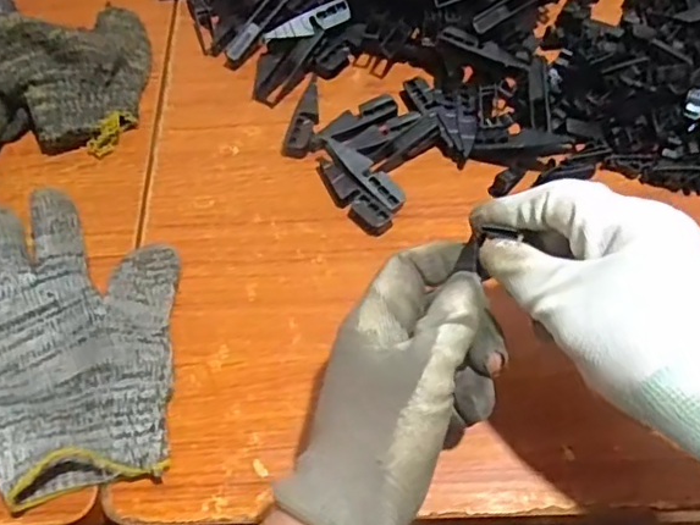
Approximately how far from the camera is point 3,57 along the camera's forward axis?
44.3 cm

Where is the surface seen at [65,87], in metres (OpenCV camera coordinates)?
(-0.192, -0.119, 0.461)

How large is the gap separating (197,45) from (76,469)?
0.320 metres

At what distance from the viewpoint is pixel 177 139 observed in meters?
0.472

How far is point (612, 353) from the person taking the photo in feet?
0.882

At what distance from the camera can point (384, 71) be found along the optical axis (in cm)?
50.2

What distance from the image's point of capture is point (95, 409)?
364 millimetres

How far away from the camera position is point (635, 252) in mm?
273

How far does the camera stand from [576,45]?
0.484m

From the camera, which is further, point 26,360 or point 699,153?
point 699,153

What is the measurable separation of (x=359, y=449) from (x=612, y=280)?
0.401 ft

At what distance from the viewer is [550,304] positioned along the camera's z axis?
291 mm

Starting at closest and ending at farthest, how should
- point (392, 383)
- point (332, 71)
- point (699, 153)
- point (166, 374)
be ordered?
point (392, 383), point (166, 374), point (699, 153), point (332, 71)

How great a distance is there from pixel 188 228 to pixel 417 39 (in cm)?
21.5

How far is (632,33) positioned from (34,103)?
40.4cm

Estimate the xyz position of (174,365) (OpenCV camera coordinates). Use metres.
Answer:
(-0.099, 0.058, 0.385)

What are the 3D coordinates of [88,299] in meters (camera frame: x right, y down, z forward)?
(-0.148, 0.021, 0.387)

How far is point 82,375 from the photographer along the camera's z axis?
0.375 m

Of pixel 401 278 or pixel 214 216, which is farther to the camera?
pixel 214 216

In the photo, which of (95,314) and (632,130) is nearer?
(95,314)

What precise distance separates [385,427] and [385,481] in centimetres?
2.2

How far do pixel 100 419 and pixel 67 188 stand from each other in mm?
171

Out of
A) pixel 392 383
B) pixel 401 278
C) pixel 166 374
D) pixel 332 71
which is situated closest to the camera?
pixel 392 383
